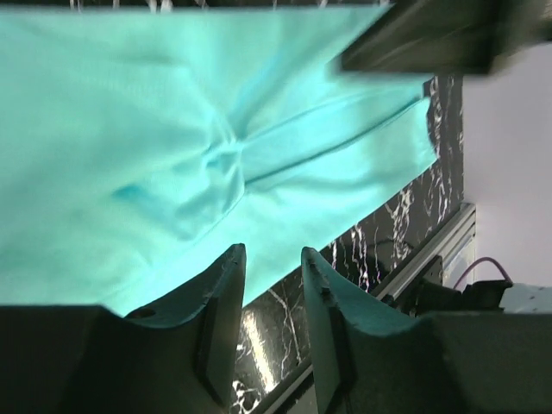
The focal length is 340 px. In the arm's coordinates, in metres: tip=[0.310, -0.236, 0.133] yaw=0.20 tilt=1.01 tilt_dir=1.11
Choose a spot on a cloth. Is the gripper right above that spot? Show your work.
Cloth: pixel (175, 137)
Spot straight below the gripper: (156, 220)
Offset right in the picture ≈ 0.008 m
Offset up in the picture ≈ 0.055 m
Picture right, in the arm's axes = (cos(yaw), sin(yaw)) = (cos(0.20), sin(0.20)) = (0.980, 0.199)
Picture up, in the arm's axes = (-sin(yaw), cos(yaw)) = (-0.199, 0.980)
Move = offset right * picture right + offset up * picture up = 0.008 * (0.980, 0.199) + 0.055 * (-0.199, 0.980) = (-0.003, 0.055) m
New position = tip + move = (0.310, -0.236) + (-0.003, 0.055) = (0.307, -0.181) m
Distance to move = sqrt((-0.003)^2 + 0.055^2) = 0.055 m
Lined up (within 0.02 m)? 0.055 >= 0.02, so no
